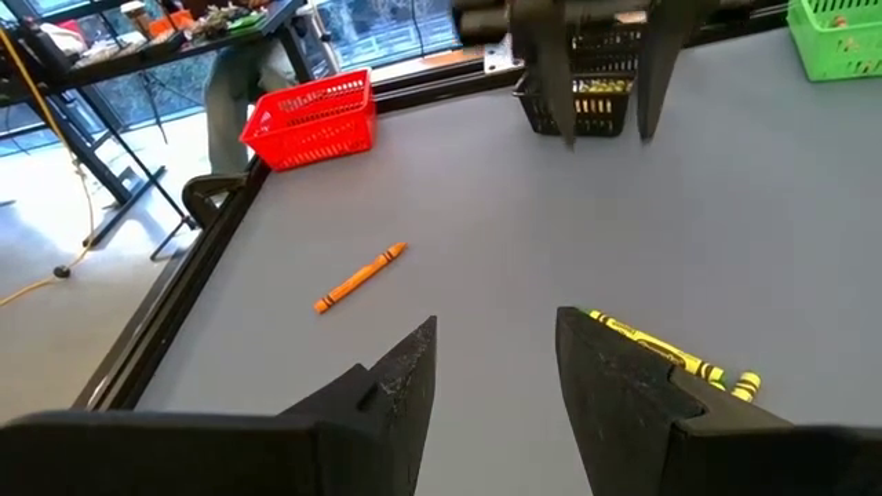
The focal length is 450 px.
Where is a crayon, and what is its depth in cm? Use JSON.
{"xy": [328, 301], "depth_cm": 34.6}
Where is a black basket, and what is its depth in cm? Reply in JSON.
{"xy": [601, 108], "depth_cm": 40.7}
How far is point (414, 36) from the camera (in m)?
2.853
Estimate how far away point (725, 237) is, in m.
0.308
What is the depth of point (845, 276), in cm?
26.4
